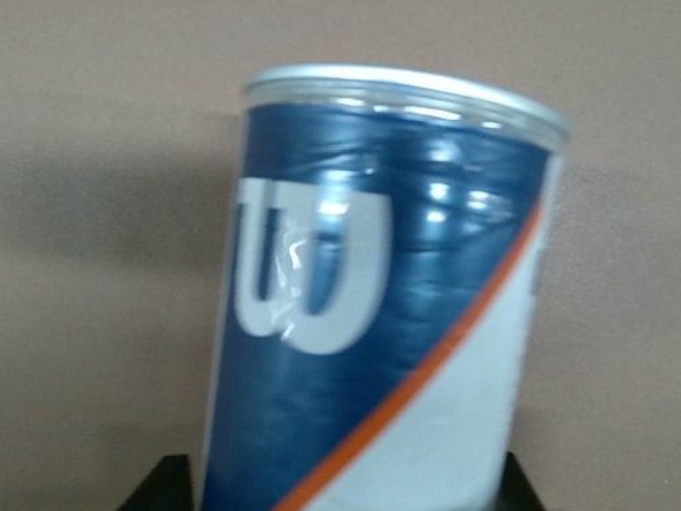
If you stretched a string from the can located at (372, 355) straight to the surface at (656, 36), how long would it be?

The segment joining the can located at (372, 355) and the surface at (656, 36) has a length of 13.8 cm.

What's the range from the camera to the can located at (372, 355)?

From the viewpoint of this photo, the can located at (372, 355) is 9.0 cm away.

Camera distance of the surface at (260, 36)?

In this image, the depth of the surface at (260, 36) is roughly 15.6 cm.

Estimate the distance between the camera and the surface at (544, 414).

From the viewpoint of this photo, the surface at (544, 414) is 16.5 cm away.

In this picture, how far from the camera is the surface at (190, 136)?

From the lens, the surface at (190, 136) is about 15.9 cm away.

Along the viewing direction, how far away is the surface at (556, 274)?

The depth of the surface at (556, 274) is 16.0 cm.

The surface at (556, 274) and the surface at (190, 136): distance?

A straight line from the surface at (556, 274) to the surface at (190, 136) would be 12.0 cm long.

